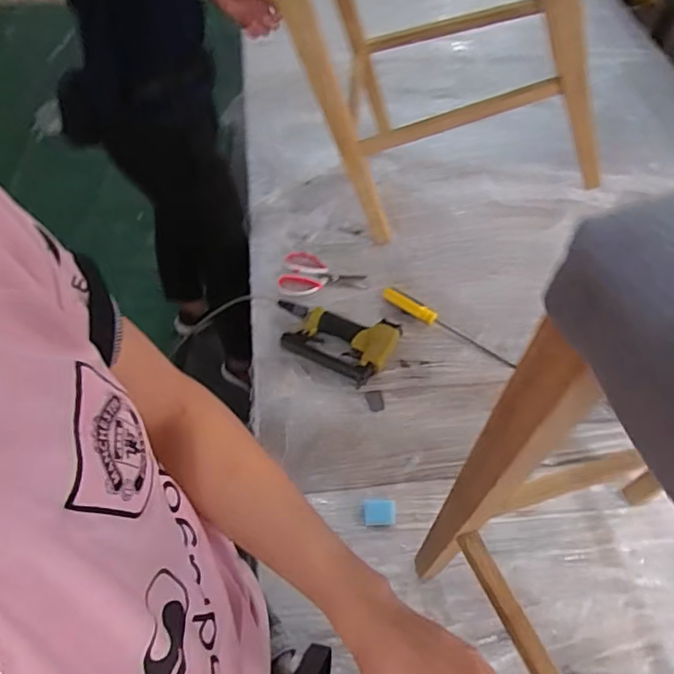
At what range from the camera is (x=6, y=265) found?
0.242 m

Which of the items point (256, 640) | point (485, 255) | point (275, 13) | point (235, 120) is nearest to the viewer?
point (256, 640)

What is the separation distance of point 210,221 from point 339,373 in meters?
0.557

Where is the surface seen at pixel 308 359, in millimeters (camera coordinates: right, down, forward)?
(-53, 41, 1029)

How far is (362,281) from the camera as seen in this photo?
114.4cm

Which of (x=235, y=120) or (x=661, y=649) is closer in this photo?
(x=661, y=649)

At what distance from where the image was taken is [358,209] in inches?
47.41

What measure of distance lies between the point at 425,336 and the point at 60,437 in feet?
2.840

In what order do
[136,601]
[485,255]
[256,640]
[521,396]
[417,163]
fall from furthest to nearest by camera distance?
[417,163] → [485,255] → [256,640] → [521,396] → [136,601]

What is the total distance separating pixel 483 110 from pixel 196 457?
2.703 feet

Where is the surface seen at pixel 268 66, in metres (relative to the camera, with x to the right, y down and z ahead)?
(-0.190, -0.753, 1.555)

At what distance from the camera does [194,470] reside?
1.410 feet

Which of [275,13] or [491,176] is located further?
[491,176]

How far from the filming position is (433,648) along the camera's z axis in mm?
409

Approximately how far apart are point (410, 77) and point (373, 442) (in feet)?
3.758

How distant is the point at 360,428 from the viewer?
0.949 m

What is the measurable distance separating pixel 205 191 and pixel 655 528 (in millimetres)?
1051

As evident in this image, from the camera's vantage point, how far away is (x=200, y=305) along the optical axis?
1.699 metres

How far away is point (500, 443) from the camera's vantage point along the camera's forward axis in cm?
43.6

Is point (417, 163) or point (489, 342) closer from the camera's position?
point (489, 342)

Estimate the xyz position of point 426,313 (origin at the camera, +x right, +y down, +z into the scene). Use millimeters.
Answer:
(171, -45, 1069)

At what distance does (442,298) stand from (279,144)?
65.7 centimetres

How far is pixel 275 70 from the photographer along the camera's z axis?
60.82 inches
